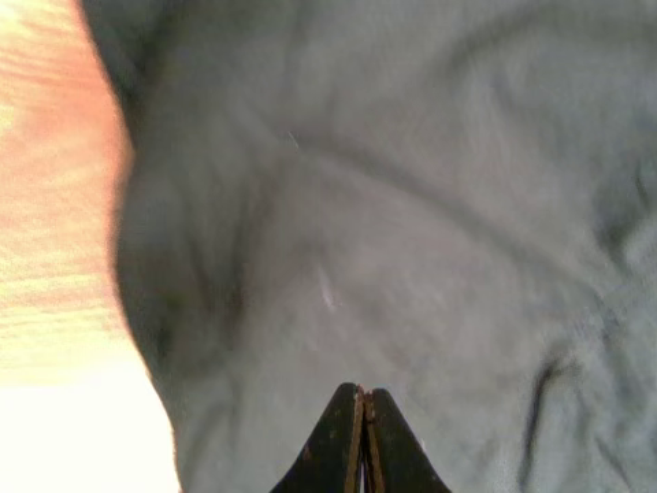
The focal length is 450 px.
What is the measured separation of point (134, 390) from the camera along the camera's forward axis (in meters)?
0.221

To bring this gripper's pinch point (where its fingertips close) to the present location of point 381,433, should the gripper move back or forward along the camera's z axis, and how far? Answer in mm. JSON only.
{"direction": "back", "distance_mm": 26}

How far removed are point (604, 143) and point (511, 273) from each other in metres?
0.081

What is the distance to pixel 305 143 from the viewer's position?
19.3cm

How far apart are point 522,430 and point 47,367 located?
268mm

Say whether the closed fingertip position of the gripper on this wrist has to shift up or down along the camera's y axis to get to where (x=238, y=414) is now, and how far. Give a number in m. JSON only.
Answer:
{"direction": "down", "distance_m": 0.053}

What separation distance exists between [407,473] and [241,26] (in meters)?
0.169

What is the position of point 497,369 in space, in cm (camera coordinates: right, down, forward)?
(10.0, 7.2, 25.4)

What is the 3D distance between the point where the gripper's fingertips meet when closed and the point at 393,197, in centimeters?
12.9

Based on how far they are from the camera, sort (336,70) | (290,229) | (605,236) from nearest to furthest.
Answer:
1. (336,70)
2. (290,229)
3. (605,236)

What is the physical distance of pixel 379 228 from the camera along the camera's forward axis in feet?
0.695

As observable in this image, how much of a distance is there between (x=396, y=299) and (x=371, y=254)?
2.9 centimetres

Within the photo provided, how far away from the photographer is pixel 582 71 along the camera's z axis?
0.658ft

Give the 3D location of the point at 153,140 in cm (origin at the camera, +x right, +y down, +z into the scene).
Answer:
(-6.9, -4.2, 18.4)

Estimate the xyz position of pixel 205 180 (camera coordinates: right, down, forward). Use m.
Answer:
(-0.051, -0.028, 0.192)

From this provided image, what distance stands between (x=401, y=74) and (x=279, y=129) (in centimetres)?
5.7

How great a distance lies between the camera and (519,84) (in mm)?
198

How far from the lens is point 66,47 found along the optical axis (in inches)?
6.65

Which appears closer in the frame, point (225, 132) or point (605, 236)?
point (225, 132)

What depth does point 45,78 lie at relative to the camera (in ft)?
0.562

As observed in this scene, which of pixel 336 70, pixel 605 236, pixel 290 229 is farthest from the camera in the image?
pixel 605 236

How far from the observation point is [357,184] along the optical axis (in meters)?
0.203

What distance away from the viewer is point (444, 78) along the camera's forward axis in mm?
192

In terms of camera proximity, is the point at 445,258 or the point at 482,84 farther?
the point at 445,258

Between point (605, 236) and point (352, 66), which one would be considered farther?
point (605, 236)

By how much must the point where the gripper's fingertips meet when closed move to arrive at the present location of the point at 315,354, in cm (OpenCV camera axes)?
(-1.3, 2.1, 13.5)

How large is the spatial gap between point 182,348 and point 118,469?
78mm
